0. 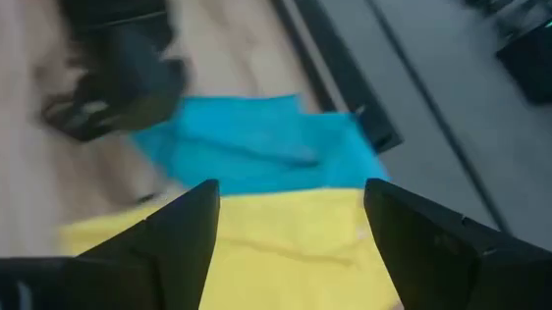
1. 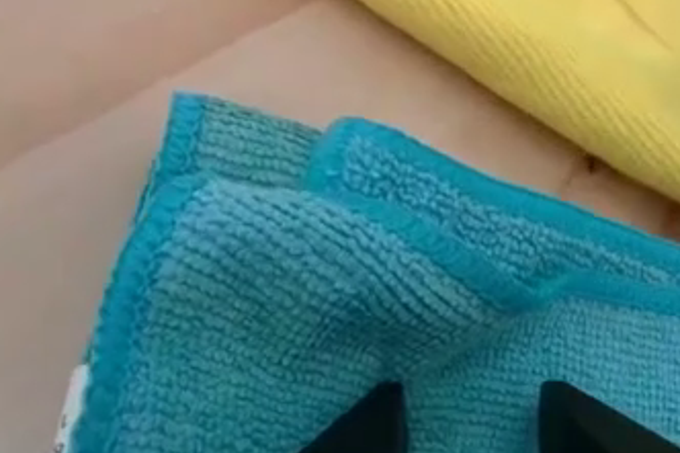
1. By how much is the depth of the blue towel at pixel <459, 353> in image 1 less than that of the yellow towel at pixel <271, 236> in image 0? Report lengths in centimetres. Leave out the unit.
31.7
